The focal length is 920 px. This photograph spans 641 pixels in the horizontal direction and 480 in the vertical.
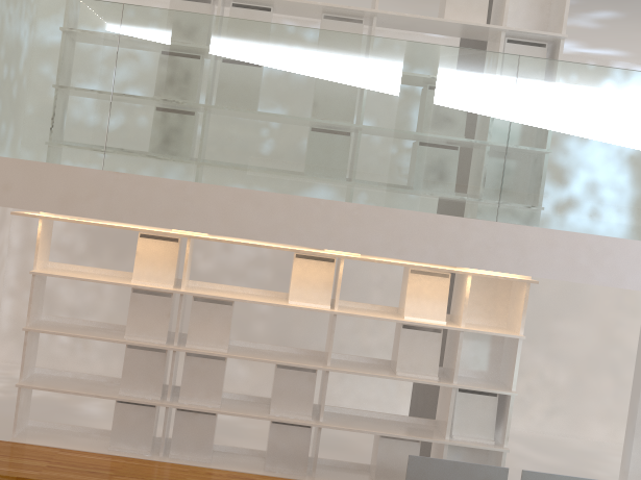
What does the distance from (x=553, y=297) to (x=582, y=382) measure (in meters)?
0.93

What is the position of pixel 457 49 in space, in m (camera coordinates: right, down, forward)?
(0.62, -0.87, 4.24)

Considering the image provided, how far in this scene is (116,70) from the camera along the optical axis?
4.16 meters

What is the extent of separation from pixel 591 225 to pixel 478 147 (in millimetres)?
627

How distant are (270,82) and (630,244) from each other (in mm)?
1763

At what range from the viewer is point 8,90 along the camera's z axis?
4.13m

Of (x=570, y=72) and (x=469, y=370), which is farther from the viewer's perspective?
(x=469, y=370)

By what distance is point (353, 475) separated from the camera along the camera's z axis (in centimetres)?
558

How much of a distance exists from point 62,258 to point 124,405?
14.1ft

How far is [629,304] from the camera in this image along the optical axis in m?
9.69

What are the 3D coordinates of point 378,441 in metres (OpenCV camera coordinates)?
(0.34, 1.19, 5.49)

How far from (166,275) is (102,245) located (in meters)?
4.24

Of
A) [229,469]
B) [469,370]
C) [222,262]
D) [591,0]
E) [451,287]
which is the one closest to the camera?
[229,469]

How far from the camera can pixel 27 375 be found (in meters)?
5.42

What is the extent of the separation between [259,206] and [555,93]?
1446 millimetres

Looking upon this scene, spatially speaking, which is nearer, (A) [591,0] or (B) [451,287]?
(B) [451,287]

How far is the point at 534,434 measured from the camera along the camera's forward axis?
31.5 feet

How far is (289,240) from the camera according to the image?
4.12 meters

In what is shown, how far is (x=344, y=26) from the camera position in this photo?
538 centimetres

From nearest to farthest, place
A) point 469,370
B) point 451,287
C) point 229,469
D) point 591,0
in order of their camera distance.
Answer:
point 229,469
point 469,370
point 451,287
point 591,0

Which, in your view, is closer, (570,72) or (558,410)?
(570,72)

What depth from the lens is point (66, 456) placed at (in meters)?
4.55

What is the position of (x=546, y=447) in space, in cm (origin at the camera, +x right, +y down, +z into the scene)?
(218, 200, 912)
